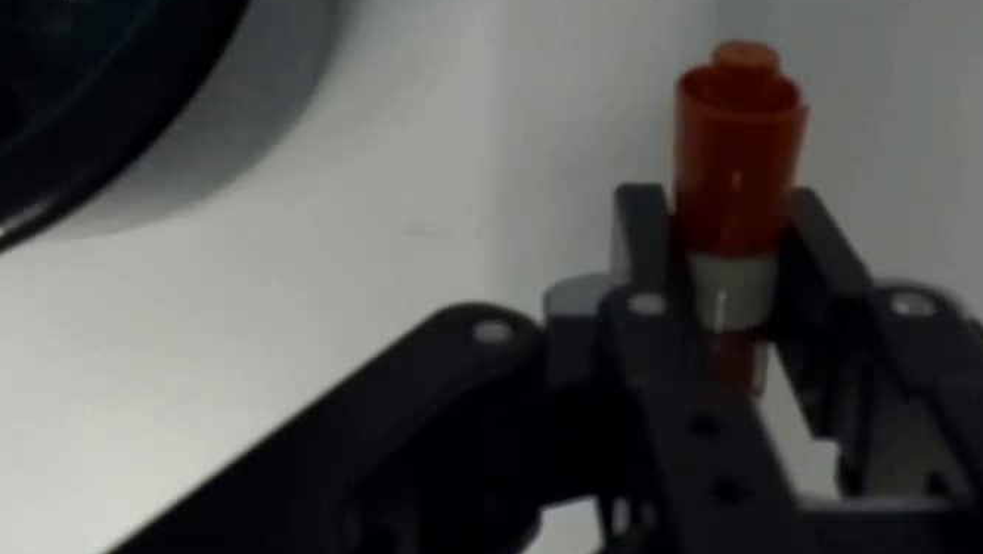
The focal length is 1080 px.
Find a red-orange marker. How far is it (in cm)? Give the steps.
Location: (740, 164)
Opposite edges: (676, 203), (784, 222)
Apparent size = sqrt((784 - 676)**2 + (222 - 203)**2) = 110 px
Physical size ~ 1.5 cm
Depth = focal length * physical size / apparent size = 1080 * 1.5 / 110 = 14.7 cm
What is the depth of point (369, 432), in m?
0.102
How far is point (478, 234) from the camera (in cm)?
21.5
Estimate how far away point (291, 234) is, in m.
0.213
